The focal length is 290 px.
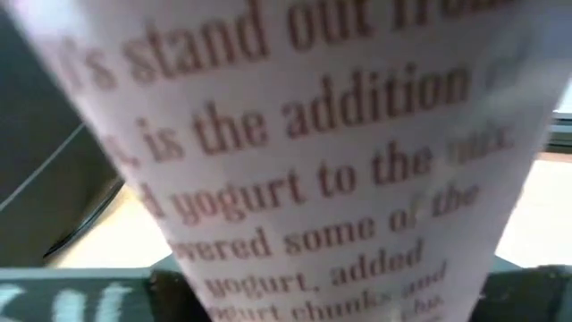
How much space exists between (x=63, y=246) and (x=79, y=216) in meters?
0.028

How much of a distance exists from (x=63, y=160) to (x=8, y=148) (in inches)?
1.33

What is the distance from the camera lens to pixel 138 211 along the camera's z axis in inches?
9.89

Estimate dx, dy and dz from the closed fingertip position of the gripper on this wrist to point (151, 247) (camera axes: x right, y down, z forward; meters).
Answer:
(-0.117, 0.047, 0.115)

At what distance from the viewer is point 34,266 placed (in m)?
0.221

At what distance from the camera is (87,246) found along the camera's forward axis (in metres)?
0.240

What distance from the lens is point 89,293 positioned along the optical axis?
0.034 m

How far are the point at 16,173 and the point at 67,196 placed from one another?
3.8 cm

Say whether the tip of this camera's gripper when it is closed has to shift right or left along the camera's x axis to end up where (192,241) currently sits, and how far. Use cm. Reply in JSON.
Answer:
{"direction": "left", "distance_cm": 2.6}

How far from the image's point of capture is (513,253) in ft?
0.544

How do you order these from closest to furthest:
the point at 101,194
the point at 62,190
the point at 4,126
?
the point at 4,126 < the point at 62,190 < the point at 101,194

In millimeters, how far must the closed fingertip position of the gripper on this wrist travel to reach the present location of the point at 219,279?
62

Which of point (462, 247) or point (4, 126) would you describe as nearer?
point (462, 247)

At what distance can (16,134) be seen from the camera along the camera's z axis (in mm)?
203

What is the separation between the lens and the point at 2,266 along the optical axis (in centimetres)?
20.3

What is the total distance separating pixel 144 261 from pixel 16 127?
0.428ft

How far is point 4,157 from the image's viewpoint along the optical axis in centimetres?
19.8

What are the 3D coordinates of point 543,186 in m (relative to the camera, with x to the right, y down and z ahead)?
(0.167, 0.015, 0.187)

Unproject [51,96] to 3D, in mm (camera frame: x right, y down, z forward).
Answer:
(-182, -52, 221)

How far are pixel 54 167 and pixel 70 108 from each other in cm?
4.9

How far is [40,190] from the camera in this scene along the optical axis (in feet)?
0.713

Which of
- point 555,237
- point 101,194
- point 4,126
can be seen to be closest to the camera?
point 555,237

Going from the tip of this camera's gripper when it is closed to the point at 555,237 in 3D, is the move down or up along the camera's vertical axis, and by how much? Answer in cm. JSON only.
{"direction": "down", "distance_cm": 2.4}

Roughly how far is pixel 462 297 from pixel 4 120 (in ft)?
0.899

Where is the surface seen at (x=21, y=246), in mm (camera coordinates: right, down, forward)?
(-196, 61, 211)

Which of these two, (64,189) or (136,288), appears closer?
(136,288)

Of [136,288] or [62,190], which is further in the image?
[62,190]
